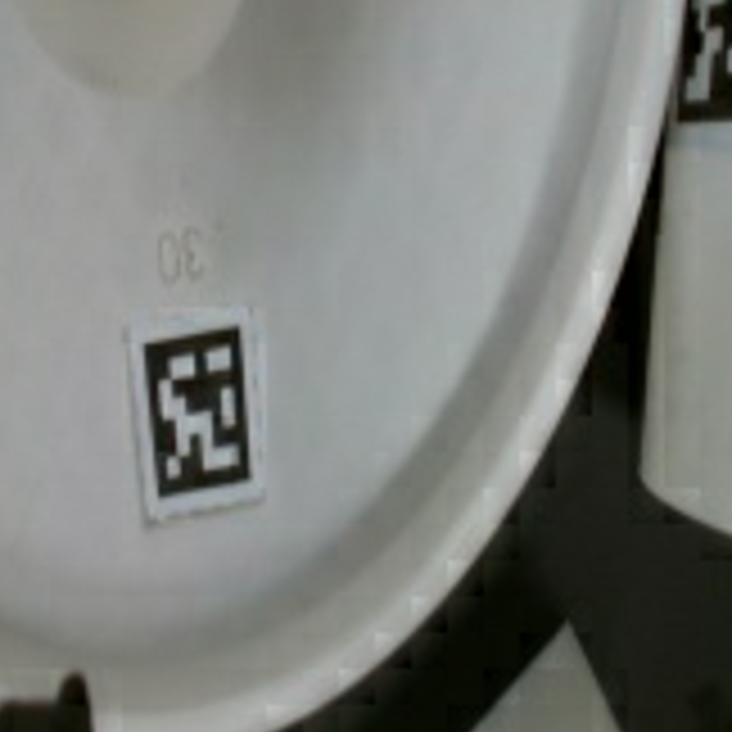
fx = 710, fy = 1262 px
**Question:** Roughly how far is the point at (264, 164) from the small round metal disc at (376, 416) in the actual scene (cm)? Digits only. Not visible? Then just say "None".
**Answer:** None

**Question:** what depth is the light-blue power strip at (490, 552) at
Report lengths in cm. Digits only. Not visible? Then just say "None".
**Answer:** None

**Question:** Which has the larger distance to the camera, the point at (2, 585) or the point at (413, 711)?
**Answer:** point at (413, 711)

**Question:** The disc at (241, 192) — depth (cm)? Digits only. Not visible? Then just say "None".
**Answer:** 14.2

**Question:** How far off is the point at (386, 106) from whoever took this picture (cm)? Digits only.
**Answer:** 14.3

